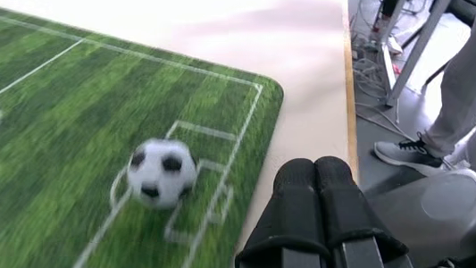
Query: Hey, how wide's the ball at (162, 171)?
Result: 2.3cm.
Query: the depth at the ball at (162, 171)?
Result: 12.1cm.
